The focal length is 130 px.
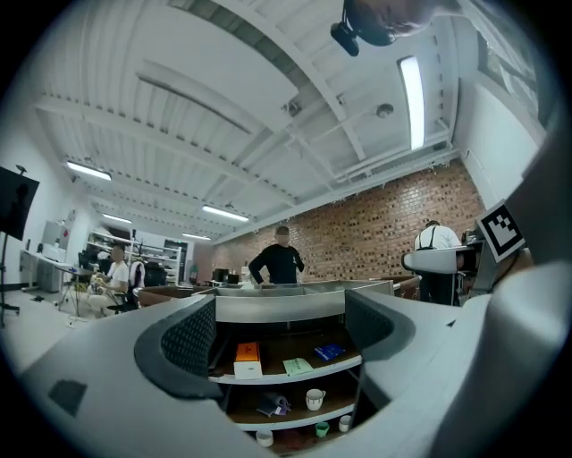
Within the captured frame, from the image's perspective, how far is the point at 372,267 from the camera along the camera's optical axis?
6.247 feet

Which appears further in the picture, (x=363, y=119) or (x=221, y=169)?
(x=221, y=169)

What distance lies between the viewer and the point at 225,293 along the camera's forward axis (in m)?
0.585

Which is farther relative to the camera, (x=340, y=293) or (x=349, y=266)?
(x=349, y=266)

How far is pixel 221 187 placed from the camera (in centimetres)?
278.3

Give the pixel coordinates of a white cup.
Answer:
(313, 400)

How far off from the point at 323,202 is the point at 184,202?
3405mm

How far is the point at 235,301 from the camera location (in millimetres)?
369

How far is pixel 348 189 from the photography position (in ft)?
7.918

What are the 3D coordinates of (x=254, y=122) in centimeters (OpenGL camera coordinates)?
(-31.9, 112.2, -122.2)

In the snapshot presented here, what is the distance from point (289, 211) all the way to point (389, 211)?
2.263 metres

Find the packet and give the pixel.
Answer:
(297, 366)

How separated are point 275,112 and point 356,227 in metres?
2.136

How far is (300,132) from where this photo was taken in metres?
1.533

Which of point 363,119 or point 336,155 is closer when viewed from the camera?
point 363,119

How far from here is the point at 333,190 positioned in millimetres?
2525

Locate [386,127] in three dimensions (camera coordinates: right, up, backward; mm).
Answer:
(1485, 1437, -1410)

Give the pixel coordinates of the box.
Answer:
(248,359)

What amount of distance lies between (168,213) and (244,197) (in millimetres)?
2695

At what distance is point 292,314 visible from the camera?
0.381 meters
